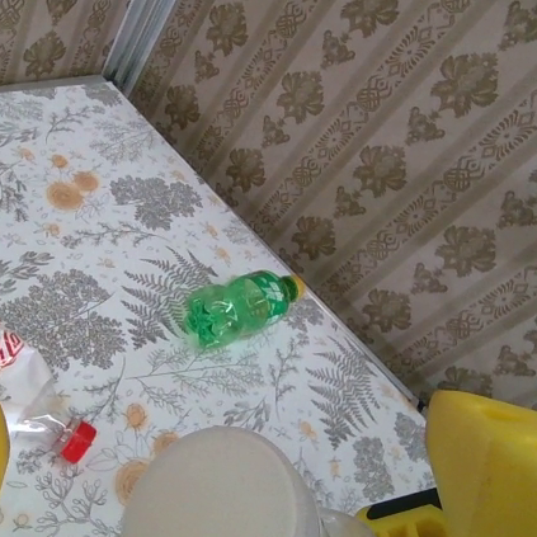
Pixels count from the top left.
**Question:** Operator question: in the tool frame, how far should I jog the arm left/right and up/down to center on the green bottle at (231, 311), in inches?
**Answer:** 1.0 right; 7.9 down

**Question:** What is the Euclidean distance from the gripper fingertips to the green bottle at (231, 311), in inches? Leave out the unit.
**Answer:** 15.4

